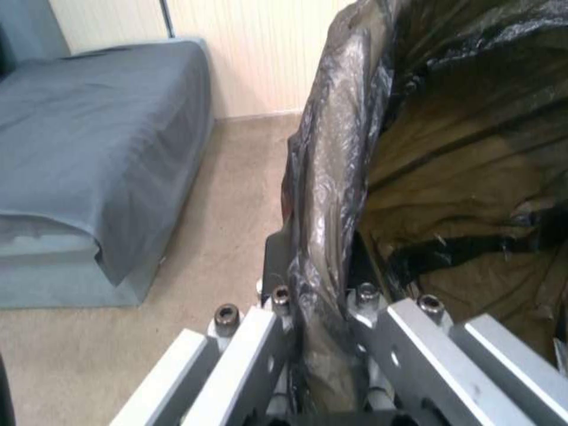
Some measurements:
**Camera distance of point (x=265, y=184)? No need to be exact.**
approx. 1012 millimetres

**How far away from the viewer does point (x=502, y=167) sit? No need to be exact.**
approx. 192 millimetres

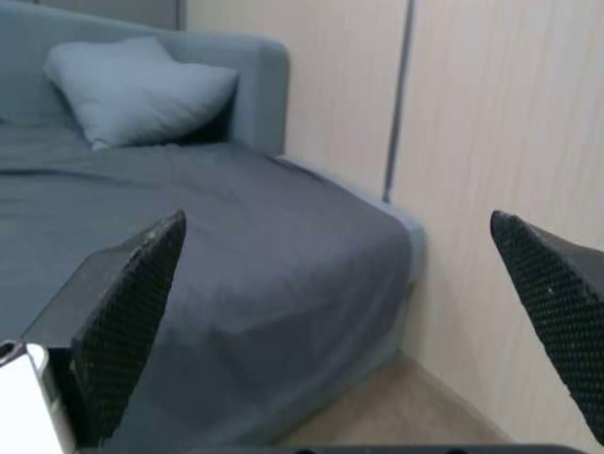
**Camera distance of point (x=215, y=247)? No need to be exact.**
approx. 553 millimetres

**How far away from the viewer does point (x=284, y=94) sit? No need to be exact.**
approx. 1174 millimetres

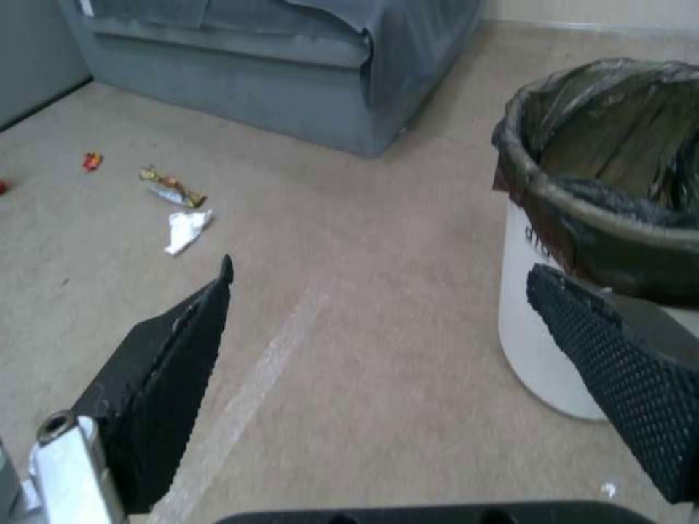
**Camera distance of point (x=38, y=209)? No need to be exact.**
approx. 969 millimetres

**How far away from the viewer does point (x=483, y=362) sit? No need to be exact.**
approx. 528 millimetres

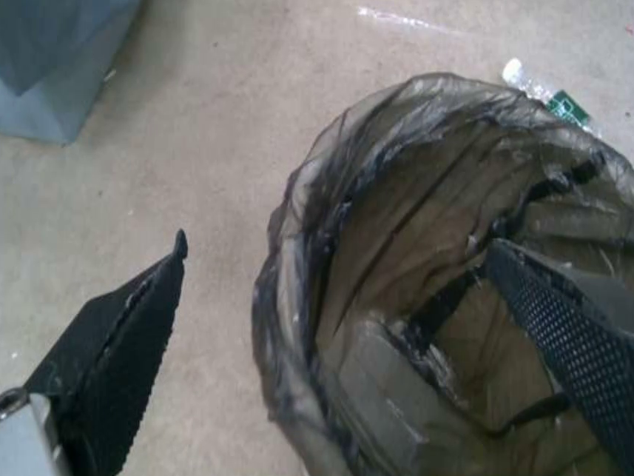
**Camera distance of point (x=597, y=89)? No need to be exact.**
approx. 723 millimetres

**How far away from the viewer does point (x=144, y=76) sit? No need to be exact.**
approx. 590 millimetres

